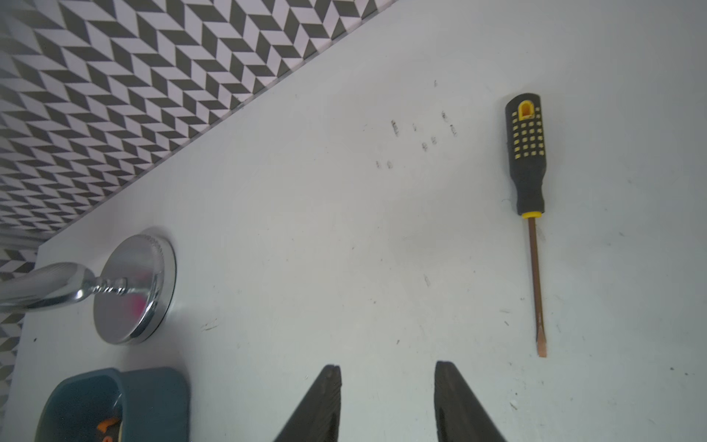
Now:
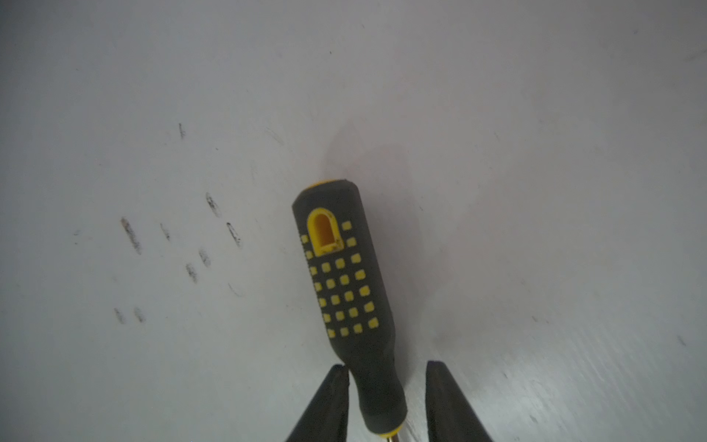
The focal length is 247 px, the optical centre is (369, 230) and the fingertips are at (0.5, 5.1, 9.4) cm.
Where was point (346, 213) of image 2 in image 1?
[537, 104]
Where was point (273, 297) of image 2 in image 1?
[468, 161]
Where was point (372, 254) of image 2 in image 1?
[545, 125]
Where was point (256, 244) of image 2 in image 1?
[466, 135]
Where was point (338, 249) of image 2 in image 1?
[531, 117]
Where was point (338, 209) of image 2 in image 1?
[534, 101]
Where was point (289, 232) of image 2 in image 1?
[486, 131]
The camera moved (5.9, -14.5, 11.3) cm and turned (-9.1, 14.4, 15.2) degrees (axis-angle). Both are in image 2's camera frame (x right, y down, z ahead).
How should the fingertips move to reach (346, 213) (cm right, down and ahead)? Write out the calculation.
Match in image 1: (537, 104)
Lens distortion: small, but non-square pixels can throw off triangulation
Depth: about 8.5 cm
Right of the camera = (x - centre x) * depth / focal length = (346 - 369) * 8.5 / 247 = -0.8 cm
Down from the camera = (y - centre y) * depth / focal length = (213 - 230) * 8.5 / 247 = -0.6 cm
Offset = (right, down, depth) - fingertips = (-0.8, -0.6, 8.5) - (0.5, 5.1, 9.4) = (-1.3, -5.7, -0.9) cm
Between the fingers? no
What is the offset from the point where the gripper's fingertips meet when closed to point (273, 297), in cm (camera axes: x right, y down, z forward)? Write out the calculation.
Match in image 1: (468, 161)
Lens distortion: small
Without the rotation = (468, 161) rotated by (9.1, -14.4, -15.2) degrees = (379, 106)
Disparity in y = 106 - 297 = -191 px
Pixels from centre = 106 - 230 = -124 px
Depth = (focal length * move down - pixels from centre * move ahead) / disparity = (247 * (-14.5) - (-124) * 11.3) / (-191) = (-3581.5 - (-1401.2)) / (-191) = -2180.3 / (-191) = 11.4 cm
Right of the camera: about -4.5 cm
Down from the camera: about 2.9 cm
Offset = (right, down, depth) - fingertips = (-4.5, 2.9, 11.4) - (0.5, 5.1, 9.4) = (-5.0, -2.2, 2.0) cm
Between the fingers? no
